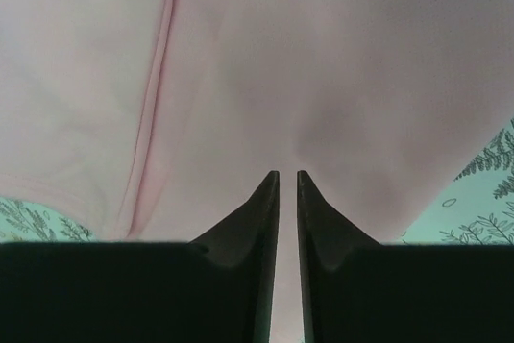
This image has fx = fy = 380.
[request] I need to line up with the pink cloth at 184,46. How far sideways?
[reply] left: 0.043m
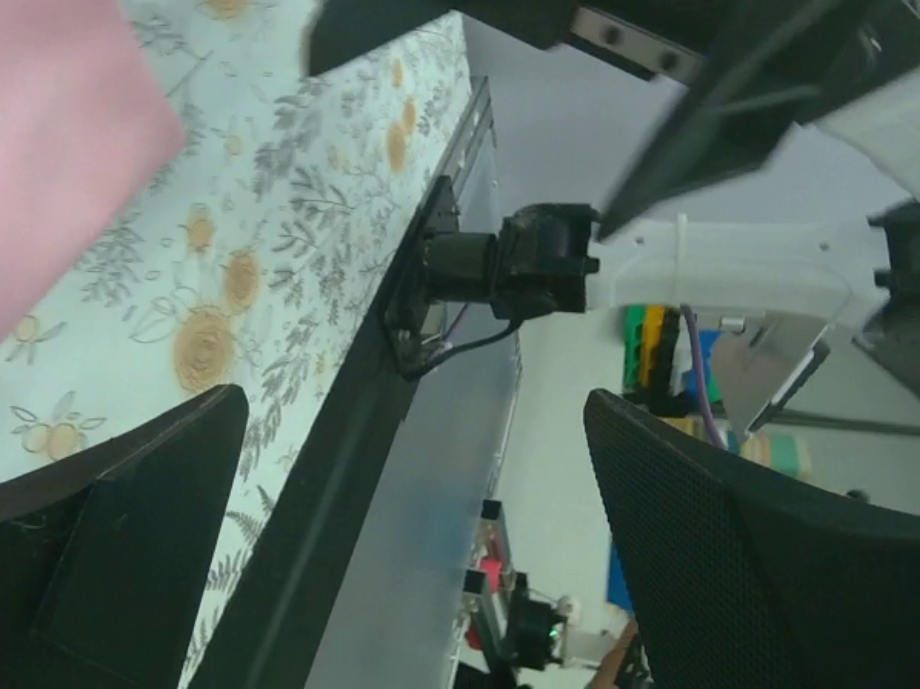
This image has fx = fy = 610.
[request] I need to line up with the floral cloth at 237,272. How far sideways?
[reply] left: 0.086m
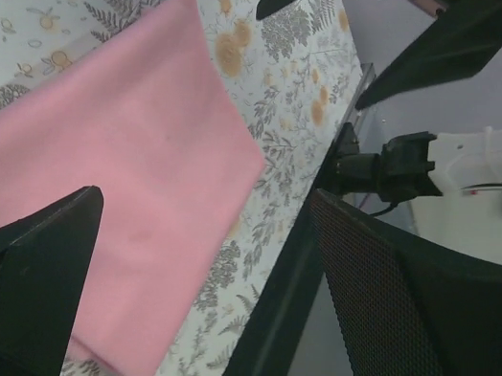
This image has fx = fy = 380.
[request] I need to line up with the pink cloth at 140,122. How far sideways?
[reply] left: 0.049m
